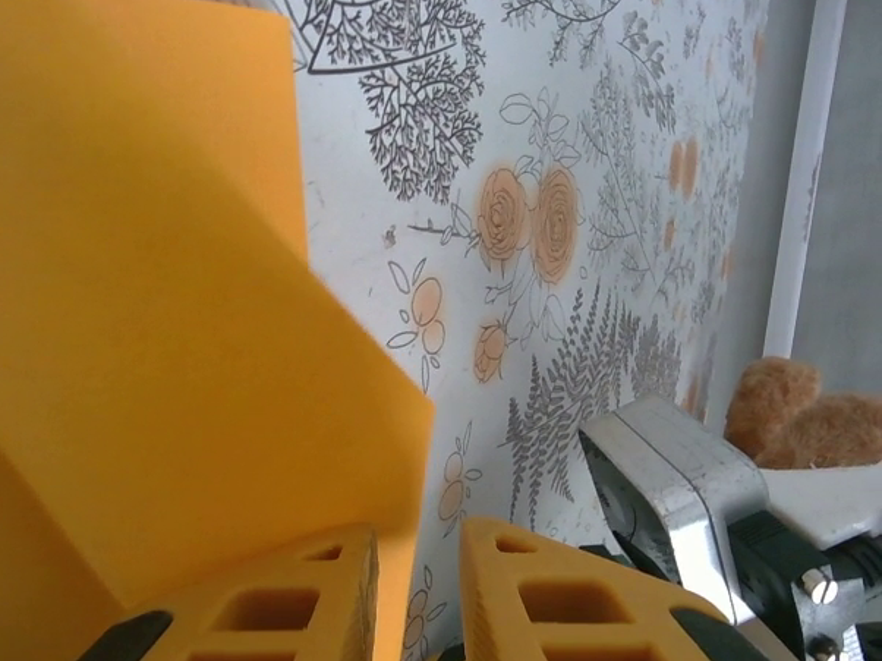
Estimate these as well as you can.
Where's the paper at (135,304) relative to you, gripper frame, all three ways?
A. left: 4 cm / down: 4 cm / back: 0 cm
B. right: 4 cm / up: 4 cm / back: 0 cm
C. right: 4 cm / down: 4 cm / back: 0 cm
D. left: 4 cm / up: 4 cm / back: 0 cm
D
